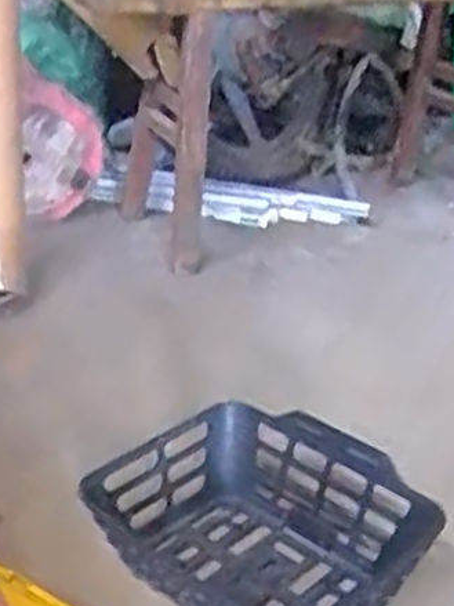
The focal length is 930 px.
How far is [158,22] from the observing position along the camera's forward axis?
1.654m

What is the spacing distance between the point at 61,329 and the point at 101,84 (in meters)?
0.882

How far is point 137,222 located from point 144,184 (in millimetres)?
76

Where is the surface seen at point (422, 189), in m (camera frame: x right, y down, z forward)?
(0.431, -0.245, 2.104)

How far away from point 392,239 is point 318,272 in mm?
171

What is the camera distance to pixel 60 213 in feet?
6.310

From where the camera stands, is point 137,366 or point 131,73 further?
point 131,73

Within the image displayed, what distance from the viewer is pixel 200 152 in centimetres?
169.2

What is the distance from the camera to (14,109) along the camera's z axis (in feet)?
5.365

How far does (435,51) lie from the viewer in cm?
195.2

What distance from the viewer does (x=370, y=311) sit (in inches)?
70.91

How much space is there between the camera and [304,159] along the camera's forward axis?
7.128 feet

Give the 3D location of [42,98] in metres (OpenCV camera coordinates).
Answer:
(-0.344, -0.375, 1.758)

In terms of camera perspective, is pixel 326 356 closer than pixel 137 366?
No

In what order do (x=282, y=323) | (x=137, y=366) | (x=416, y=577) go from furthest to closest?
(x=282, y=323)
(x=137, y=366)
(x=416, y=577)

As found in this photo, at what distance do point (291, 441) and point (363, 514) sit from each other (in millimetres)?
119

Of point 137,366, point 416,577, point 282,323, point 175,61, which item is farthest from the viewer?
point 282,323

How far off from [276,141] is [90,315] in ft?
2.794

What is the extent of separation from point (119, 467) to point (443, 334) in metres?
0.868

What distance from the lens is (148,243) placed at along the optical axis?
183.6 cm

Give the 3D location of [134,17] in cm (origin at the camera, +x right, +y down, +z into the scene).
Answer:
(-15.7, -47.8, 162.4)

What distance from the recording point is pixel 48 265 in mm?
1586
